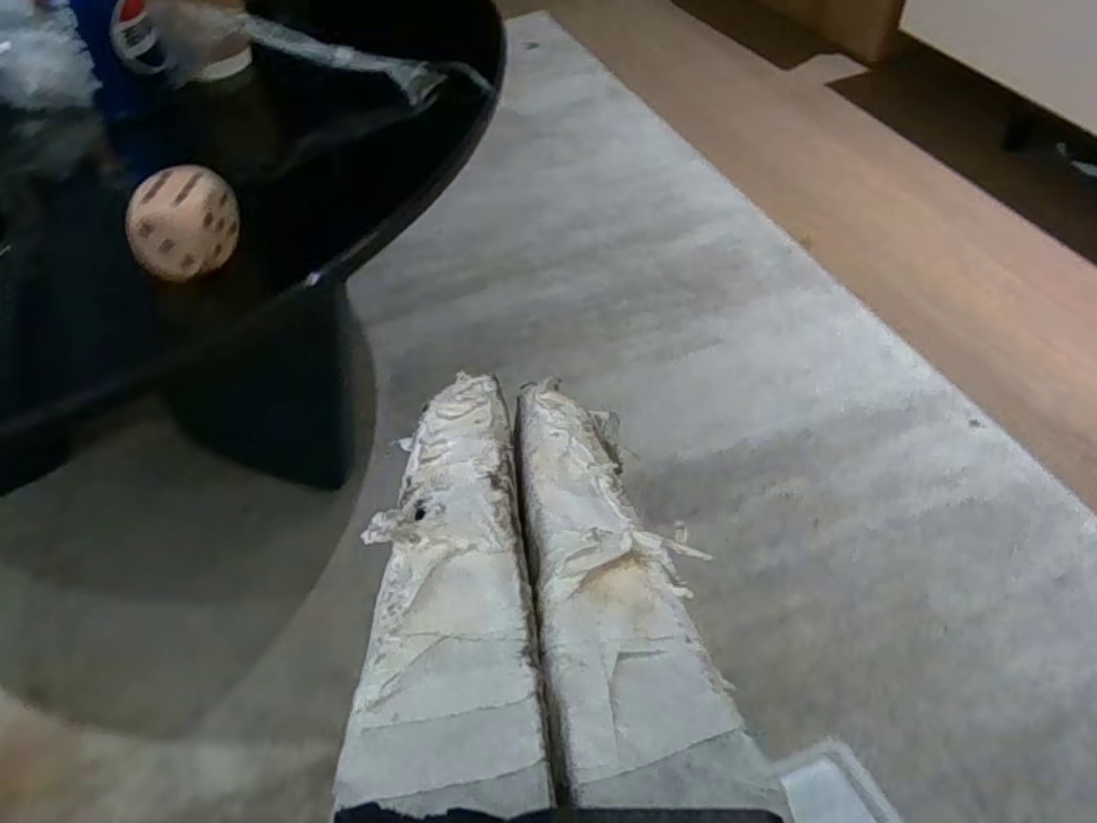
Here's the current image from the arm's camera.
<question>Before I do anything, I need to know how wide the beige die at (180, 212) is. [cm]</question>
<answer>6.8 cm</answer>
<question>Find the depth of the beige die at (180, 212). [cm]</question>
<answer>48.9 cm</answer>
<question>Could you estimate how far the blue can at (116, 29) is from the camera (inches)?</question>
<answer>24.3 in</answer>
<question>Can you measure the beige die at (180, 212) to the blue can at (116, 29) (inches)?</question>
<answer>9.1 in</answer>
